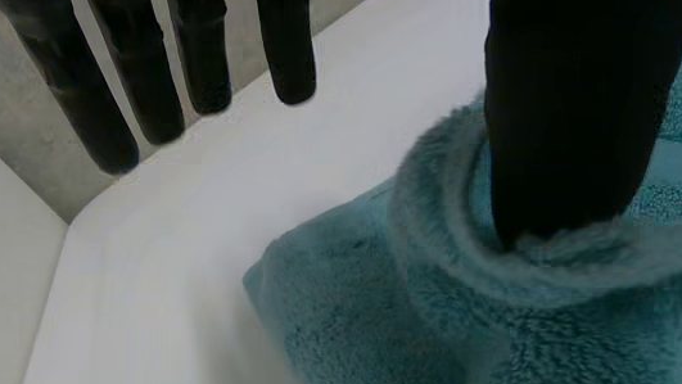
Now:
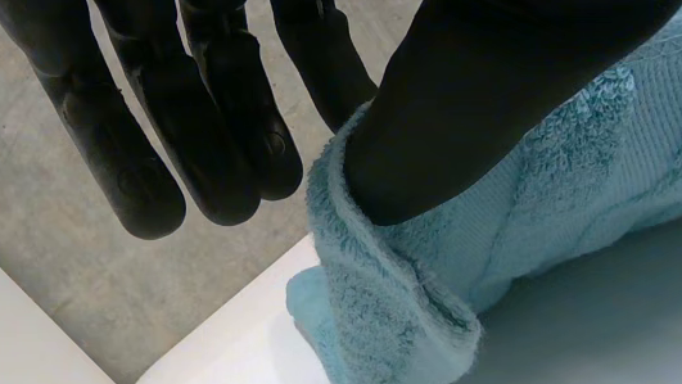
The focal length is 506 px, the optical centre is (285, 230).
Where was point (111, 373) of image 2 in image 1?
[50, 201]
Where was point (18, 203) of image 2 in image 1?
out of view
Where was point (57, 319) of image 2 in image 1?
out of view
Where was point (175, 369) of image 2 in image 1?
[125, 199]
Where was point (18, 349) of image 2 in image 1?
out of view
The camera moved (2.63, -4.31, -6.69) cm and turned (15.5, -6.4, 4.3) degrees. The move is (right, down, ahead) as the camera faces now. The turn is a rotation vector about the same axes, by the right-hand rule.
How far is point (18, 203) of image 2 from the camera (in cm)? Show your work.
Match in image 1: out of view, so can't triangulate
Depth ≈ 62.0 cm
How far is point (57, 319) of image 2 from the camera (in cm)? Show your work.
Match in image 1: out of view, so can't triangulate
Depth ≈ 64.5 cm
